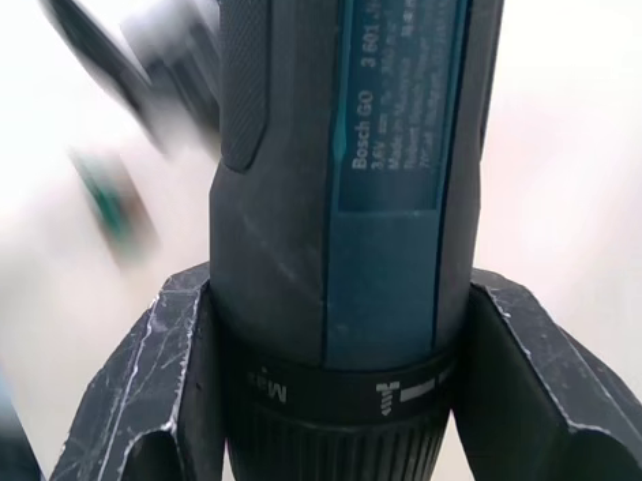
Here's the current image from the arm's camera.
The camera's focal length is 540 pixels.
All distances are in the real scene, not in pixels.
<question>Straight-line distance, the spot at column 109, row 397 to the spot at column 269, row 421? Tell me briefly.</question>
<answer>~2.3 centimetres</answer>
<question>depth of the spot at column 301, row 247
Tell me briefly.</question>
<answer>Around 6.4 centimetres.</answer>
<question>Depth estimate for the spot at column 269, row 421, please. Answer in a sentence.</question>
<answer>The camera is 7.5 centimetres from the spot at column 269, row 421.</answer>
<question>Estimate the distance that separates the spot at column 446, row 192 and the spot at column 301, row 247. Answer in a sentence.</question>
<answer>My estimate is 1.8 centimetres.</answer>
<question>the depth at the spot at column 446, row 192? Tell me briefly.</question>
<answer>About 6.4 centimetres.</answer>
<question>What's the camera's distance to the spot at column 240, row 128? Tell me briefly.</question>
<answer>6.4 centimetres.</answer>
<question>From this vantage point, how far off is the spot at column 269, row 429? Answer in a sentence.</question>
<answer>The depth is 7.5 centimetres.</answer>
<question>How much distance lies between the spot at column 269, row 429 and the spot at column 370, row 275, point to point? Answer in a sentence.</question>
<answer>It comes to 2.8 centimetres.</answer>
